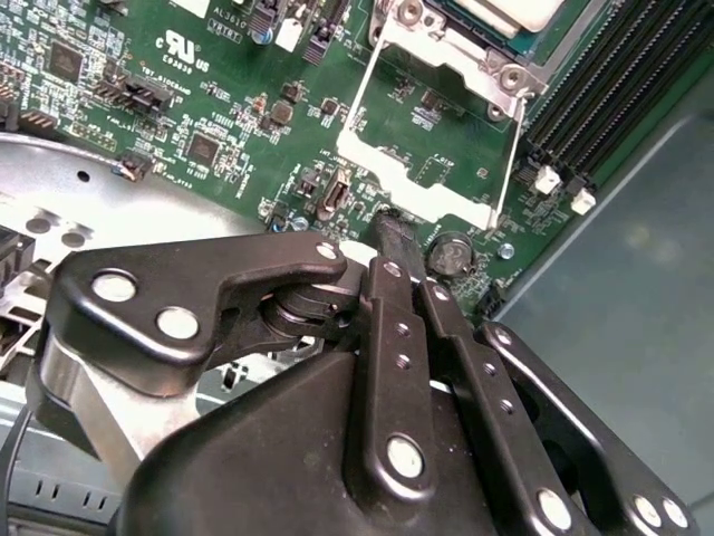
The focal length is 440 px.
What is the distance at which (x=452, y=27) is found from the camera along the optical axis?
6.30 inches

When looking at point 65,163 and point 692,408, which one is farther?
point 65,163

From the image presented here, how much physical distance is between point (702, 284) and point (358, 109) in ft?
0.45

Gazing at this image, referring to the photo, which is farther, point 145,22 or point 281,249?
point 145,22

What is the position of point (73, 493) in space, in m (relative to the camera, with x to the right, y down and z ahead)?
(-0.120, 0.096, 0.185)

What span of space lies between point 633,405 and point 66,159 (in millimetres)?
255

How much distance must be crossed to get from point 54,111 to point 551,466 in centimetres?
21.3

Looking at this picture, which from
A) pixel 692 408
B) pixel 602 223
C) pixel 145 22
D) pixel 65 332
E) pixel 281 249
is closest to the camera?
pixel 65 332

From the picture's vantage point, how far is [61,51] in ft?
0.55

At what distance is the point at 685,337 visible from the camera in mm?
140

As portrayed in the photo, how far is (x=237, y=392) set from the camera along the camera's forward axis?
15.1cm

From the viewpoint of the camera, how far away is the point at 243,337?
103 millimetres

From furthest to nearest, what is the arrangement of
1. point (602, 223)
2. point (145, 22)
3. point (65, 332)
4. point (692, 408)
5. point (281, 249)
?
point (602, 223) > point (145, 22) > point (692, 408) > point (281, 249) > point (65, 332)

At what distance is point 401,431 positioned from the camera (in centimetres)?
6.6

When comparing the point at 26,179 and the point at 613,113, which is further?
the point at 26,179

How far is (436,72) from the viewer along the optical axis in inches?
6.81

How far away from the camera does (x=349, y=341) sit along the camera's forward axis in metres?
0.10

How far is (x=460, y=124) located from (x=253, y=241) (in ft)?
0.39

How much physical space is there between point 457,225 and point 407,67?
7.5 cm

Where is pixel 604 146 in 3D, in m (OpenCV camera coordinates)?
(0.105, -0.050, 0.185)

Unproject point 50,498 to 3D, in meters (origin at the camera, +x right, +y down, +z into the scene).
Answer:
(-0.130, 0.100, 0.187)

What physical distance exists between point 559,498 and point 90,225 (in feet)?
0.77

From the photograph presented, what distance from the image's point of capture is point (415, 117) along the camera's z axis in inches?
7.19
